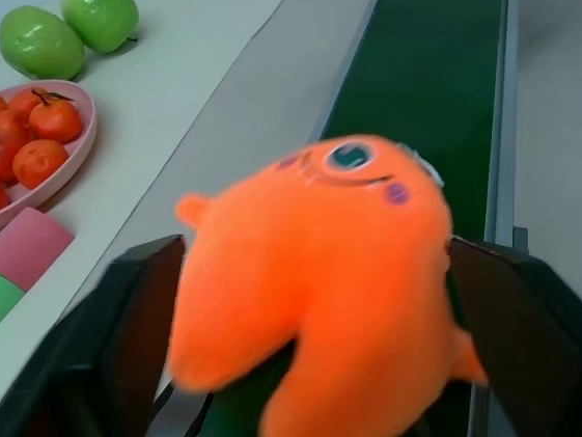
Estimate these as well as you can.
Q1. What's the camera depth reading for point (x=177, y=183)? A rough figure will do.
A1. 12 inches

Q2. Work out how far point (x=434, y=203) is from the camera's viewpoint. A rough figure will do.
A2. 5 inches

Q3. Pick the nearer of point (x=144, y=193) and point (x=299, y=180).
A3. point (x=299, y=180)

